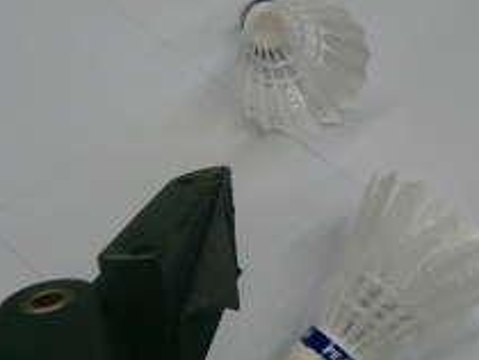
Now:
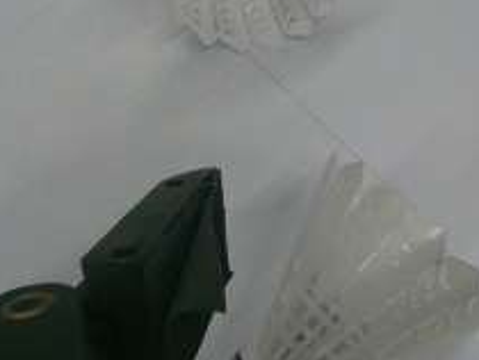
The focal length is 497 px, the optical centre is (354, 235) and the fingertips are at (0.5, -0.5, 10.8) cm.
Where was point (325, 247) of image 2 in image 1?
[372, 234]
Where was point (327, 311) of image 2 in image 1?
[379, 275]
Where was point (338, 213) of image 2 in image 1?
[380, 208]
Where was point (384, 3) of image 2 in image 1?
[391, 100]
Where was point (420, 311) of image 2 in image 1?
[447, 265]
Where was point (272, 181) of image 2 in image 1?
[320, 220]
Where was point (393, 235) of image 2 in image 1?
[422, 211]
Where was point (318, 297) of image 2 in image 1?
[372, 268]
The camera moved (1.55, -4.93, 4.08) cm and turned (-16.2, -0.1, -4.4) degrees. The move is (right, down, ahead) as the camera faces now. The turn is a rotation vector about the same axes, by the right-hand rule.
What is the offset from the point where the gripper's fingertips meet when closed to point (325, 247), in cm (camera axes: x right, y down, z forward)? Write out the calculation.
Match in image 1: (372, 234)
Lens distortion: small
Corrected for the turn = (372, 234) rotated by (16.2, 0.1, 4.4) degrees = (379, 91)
Shift in y = 91 - 247 = -156 px
Pixels from centre = 91 - 235 = -144 px
Depth = (focal length × move down - pixels from centre × move ahead) / shift = (497 × (-4.93) - (-144) × 4.08) / (-156) = (-2450.21 - (-587.52)) / (-156) = -1862.69 / (-156) = 11.9 cm
Right of the camera = (x - centre x) × depth / focal length = (325 - 354) × 11.9 / 497 = -0.7 cm
Down from the camera = (y - centre y) × depth / focal length = (247 - 235) × 11.9 / 497 = 0.3 cm
From the fingertips = (right, down, depth) - fingertips = (-0.7, 0.3, 11.9) - (0.5, -0.5, 10.8) = (-1.2, 0.8, 1.1) cm
Between the fingers? maybe
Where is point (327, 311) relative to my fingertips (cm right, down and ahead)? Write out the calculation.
Match in image 1: (379, 275)
Lens distortion: small
Corrected for the turn = (379, 275) rotated by (16.2, 0.1, 4.4) degrees = (383, 135)
Shift in y = 135 - 311 = -176 px
Pixels from centre = 135 - 235 = -100 px
Depth = (focal length × move down - pixels from centre × move ahead) / shift = (497 × (-4.93) - (-100) × 4.08) / (-176) = (-2450.21 - (-408)) / (-176) = -2042.21 / (-176) = 11.6 cm
Right of the camera = (x - centre x) × depth / focal length = (327 - 354) × 11.6 / 497 = -0.6 cm
Down from the camera = (y - centre y) × depth / focal length = (311 - 235) × 11.6 / 497 = 1.8 cm
From the fingertips = (right, down, depth) - fingertips = (-0.6, 1.8, 11.6) - (0.5, -0.5, 10.8) = (-1.1, 2.3, 0.8) cm
Between the fingers? no
